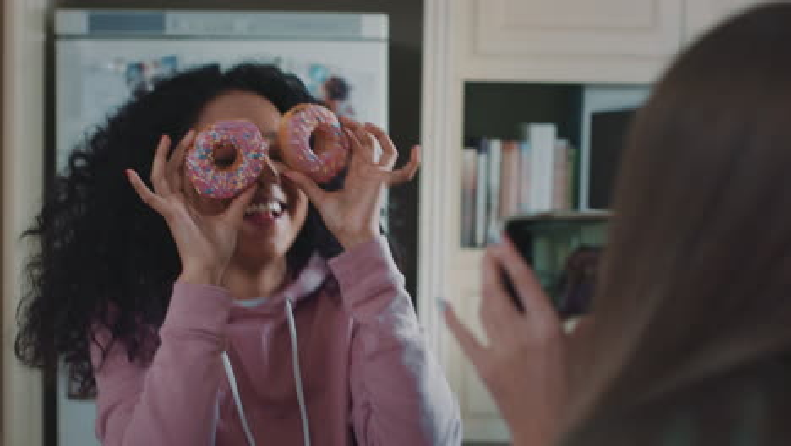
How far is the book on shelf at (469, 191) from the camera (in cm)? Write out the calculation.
Endpoints: (469, 147), (468, 247)
Actual size ≈ 28.3 cm
Size in pixels = √((469 − 468)² + (247 − 147)²) = 100 px
Focal length ≈ 790 px
Depth = focal length × actual size / size in pixels = 790 × 28.3 / 100 = 223.6 cm
